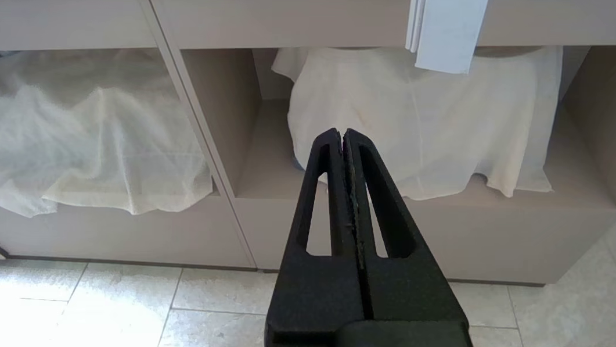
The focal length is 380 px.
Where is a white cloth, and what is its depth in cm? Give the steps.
Location: (455, 125)
Opposite edges: (288, 124), (552, 122)
Span in the image = √((552 − 288)² + (124 − 122)²) = 264 px
Physical span ≈ 52.6 cm
Distance from the camera = focal length × physical span ÷ span in the image = 380 × 52.6 ÷ 264 = 75.7 cm
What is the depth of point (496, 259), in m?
0.974
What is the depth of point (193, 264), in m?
1.156
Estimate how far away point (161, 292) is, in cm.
114.4
